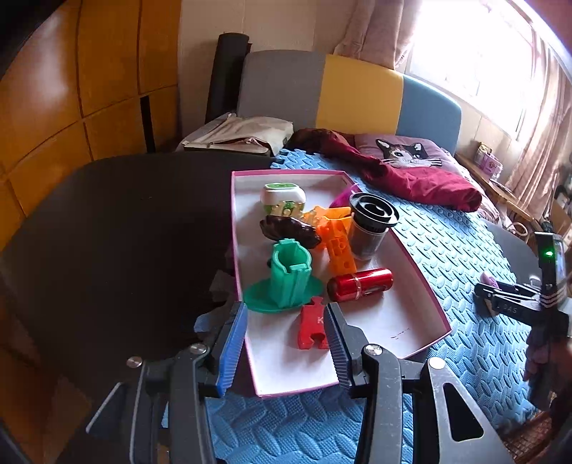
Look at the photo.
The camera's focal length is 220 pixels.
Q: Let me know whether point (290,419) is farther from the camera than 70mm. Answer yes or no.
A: Yes
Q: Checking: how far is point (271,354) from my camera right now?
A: Approximately 167mm
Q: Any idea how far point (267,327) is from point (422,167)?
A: Approximately 561mm
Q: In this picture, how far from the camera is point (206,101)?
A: Approximately 1075mm
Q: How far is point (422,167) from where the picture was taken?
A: Approximately 473mm
